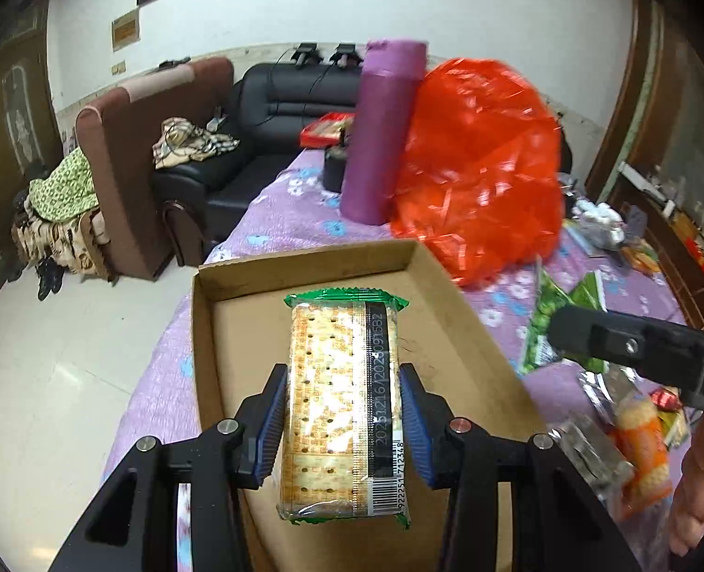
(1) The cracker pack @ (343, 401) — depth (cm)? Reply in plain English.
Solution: Depth: 10.0 centimeters.
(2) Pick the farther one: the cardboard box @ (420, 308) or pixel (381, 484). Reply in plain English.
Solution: The farther one is the cardboard box @ (420, 308).
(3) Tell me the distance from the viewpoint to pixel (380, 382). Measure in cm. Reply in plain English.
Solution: Somewhere near 10.6 centimeters.
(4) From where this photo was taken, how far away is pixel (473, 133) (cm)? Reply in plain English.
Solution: It's about 26.2 centimeters away.
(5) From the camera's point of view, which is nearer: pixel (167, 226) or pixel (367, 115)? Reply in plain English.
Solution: That would be pixel (367, 115).
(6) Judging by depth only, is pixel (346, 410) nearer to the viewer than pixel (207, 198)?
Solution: yes
